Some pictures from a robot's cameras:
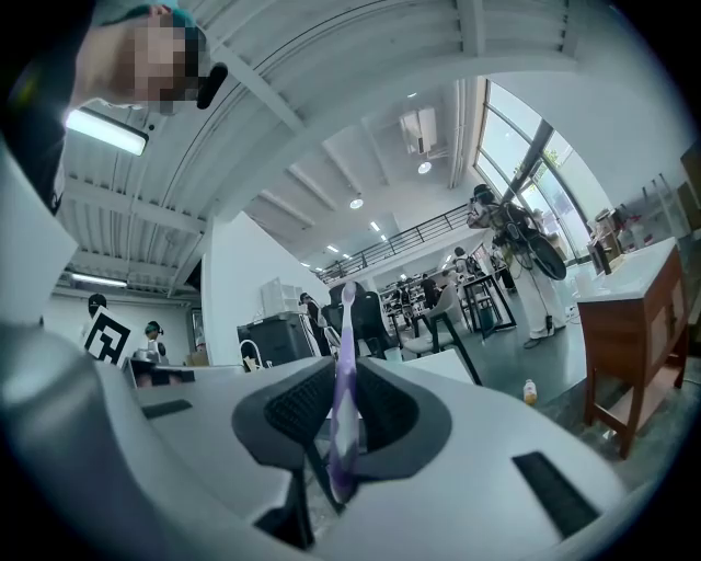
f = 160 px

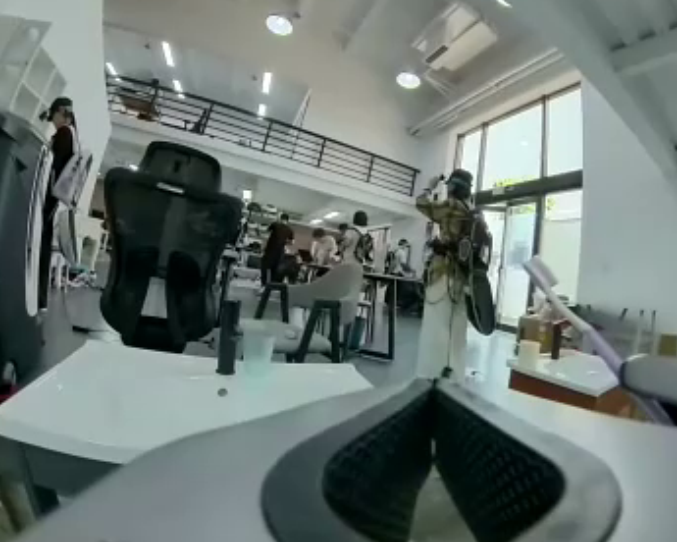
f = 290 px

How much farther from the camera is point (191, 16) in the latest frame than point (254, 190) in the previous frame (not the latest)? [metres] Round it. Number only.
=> 3.1
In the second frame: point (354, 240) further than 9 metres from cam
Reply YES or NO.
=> NO.
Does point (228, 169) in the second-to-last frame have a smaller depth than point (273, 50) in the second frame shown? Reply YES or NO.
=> YES.
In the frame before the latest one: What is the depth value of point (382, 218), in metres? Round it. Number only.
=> 6.3
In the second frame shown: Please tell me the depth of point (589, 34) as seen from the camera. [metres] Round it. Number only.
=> 1.0
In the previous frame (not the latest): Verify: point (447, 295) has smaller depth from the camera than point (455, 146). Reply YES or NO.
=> YES.
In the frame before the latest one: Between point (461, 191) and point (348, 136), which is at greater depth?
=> point (461, 191)
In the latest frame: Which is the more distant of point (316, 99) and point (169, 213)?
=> point (316, 99)
